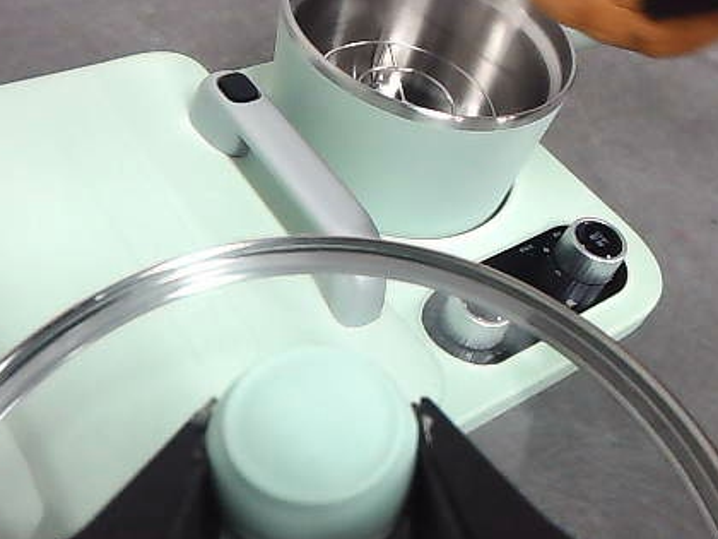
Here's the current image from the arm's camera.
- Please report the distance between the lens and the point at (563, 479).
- Approximately 16.3 inches
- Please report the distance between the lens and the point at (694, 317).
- Approximately 20.3 inches
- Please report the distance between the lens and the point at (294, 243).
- Approximately 7.5 inches
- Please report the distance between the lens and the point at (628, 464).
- Approximately 16.9 inches
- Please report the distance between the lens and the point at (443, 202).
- Approximately 15.8 inches
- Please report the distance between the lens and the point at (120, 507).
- Approximately 3.5 inches
